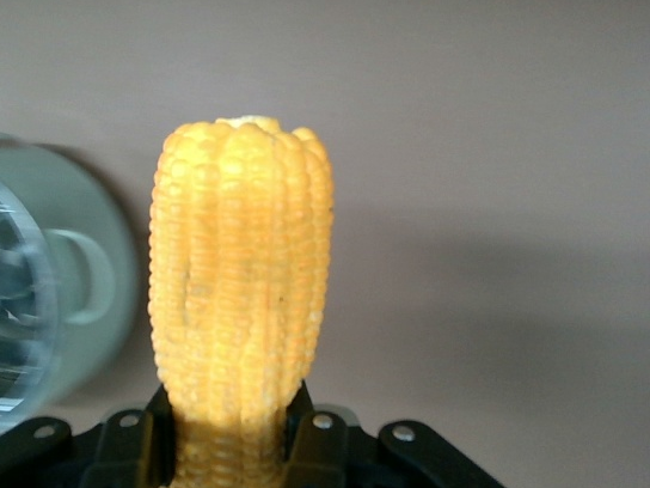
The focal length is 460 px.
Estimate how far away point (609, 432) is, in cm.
39.3
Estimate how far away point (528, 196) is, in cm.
38.3
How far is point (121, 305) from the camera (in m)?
0.418
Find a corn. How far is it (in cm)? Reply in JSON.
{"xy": [241, 215], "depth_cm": 11.3}
